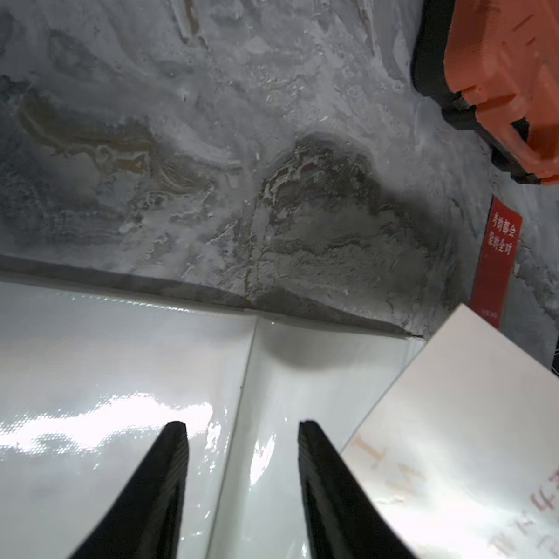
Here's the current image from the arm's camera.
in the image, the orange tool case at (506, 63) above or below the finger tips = Above
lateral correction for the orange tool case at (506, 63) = Right
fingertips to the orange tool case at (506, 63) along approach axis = 19.5 centimeters
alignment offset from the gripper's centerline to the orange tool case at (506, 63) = Right 18.5 centimeters and up 10.8 centimeters
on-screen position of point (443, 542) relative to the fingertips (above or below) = Below
